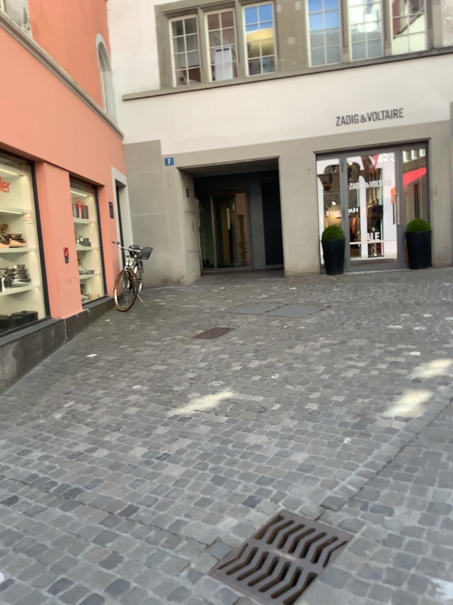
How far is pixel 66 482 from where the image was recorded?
2832mm

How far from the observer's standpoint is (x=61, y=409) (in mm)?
3992

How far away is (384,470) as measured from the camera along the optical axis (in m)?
2.62

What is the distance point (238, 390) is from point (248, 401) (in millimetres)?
276

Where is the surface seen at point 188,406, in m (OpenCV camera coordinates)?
(-0.29, 0.80, 3.79)

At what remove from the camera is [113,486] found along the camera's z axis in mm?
2732

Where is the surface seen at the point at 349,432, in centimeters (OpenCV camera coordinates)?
(75, 81, 308)

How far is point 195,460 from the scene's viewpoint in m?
2.94

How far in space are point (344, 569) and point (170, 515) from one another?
872 mm

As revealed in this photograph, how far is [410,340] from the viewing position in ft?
15.9

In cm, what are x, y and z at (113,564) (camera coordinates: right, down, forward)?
(-48, 110, 209)

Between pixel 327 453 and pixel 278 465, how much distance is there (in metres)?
0.30

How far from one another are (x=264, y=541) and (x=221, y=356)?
2.81 m

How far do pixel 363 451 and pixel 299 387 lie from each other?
1.13 metres

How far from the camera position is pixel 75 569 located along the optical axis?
6.82 feet

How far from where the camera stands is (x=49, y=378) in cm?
478

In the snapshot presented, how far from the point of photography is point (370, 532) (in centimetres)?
215
